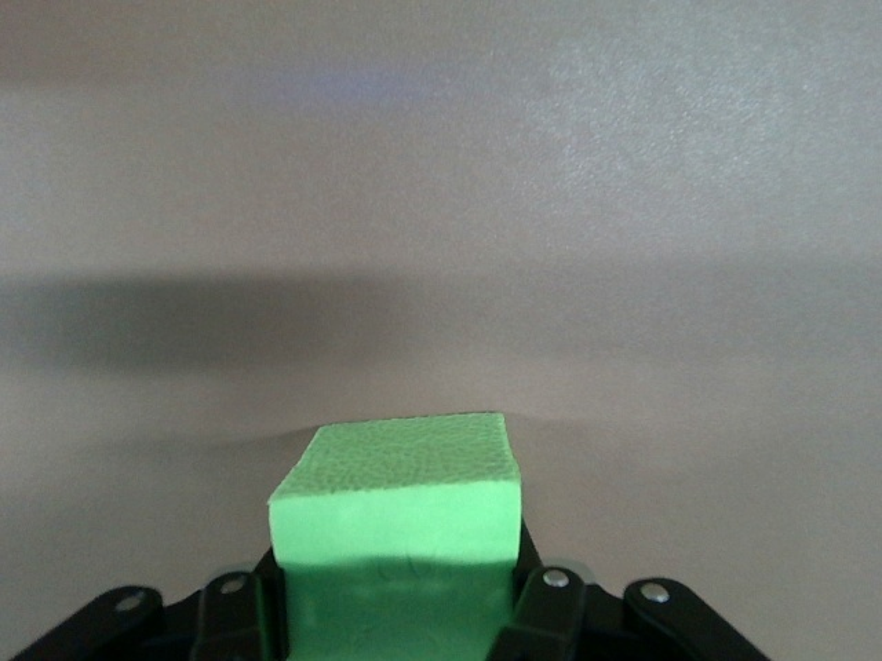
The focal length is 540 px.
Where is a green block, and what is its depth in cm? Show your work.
Position in the image: (396, 512)
Edge pixels: (272, 537), (518, 537)
Size in the image = 518 − 272 = 246 px
True size ≈ 5.3 cm
Distance from the camera = focal length × true size ÷ size in the image = 540 × 5.3 ÷ 246 = 11.6 cm
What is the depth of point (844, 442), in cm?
17.8
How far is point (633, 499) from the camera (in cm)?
18.1
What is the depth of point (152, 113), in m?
0.149
